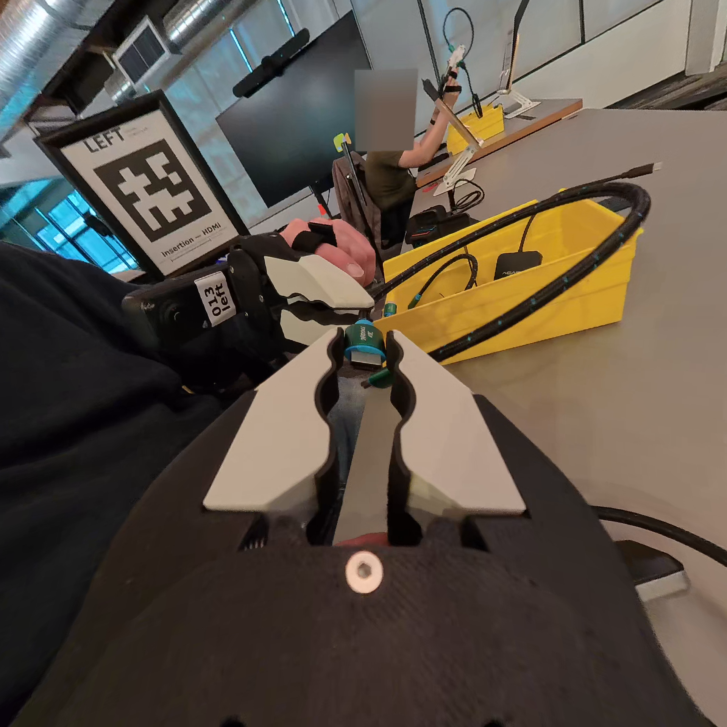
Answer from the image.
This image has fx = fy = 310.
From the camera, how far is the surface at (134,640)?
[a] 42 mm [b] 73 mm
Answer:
a
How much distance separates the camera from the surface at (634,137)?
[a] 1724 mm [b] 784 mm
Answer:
b
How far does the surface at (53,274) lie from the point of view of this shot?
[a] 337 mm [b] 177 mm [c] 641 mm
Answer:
a
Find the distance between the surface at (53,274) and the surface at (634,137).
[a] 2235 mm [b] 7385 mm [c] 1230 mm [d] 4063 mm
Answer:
c
